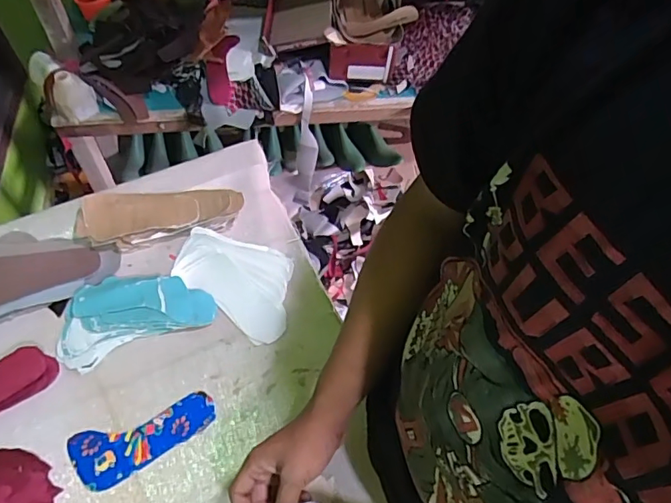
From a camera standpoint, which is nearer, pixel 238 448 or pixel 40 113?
pixel 238 448

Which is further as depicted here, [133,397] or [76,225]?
[76,225]

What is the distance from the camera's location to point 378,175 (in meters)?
1.737

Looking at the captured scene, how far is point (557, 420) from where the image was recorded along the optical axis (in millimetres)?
279

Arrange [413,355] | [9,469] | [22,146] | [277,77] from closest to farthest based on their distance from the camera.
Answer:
[413,355], [9,469], [277,77], [22,146]

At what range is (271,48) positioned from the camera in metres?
1.036

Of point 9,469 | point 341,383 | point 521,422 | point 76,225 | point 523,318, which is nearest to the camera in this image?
point 523,318

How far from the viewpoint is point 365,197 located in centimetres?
163.4

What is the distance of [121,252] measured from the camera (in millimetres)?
777

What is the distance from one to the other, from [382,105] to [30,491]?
924 mm

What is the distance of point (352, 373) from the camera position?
52.5 cm

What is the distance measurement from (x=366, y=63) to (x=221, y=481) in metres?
0.843

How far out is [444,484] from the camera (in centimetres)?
38.3

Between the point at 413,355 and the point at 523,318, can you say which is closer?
the point at 523,318

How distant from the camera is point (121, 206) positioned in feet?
2.510

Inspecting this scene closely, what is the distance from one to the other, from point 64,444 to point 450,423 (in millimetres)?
523

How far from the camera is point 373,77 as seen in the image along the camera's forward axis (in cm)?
112.3

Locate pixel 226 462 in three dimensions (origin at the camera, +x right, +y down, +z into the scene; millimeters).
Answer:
(-139, 270, 655)

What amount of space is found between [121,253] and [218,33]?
1.870ft

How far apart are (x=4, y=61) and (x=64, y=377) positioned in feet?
4.096

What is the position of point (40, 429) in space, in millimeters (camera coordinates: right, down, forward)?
(-375, 226, 651)

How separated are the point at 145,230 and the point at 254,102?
42.0 cm

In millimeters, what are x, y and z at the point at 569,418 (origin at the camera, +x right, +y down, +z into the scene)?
(123, 88, 270)
